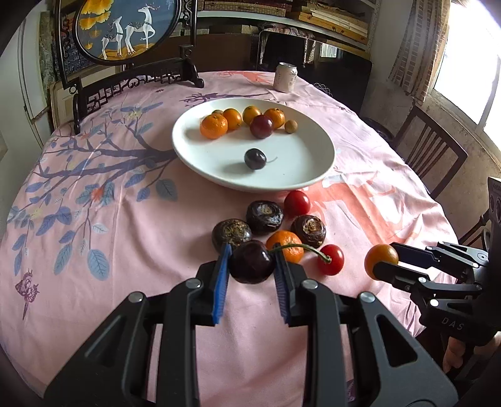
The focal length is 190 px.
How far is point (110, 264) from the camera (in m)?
0.155
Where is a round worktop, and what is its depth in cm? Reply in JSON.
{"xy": [93, 219], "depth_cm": 18.4}
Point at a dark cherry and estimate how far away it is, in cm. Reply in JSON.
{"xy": [250, 261], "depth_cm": 10.6}
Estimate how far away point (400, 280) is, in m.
0.109
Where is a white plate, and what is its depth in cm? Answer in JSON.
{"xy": [297, 175], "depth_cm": 26.6}
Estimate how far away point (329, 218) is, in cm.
23.2
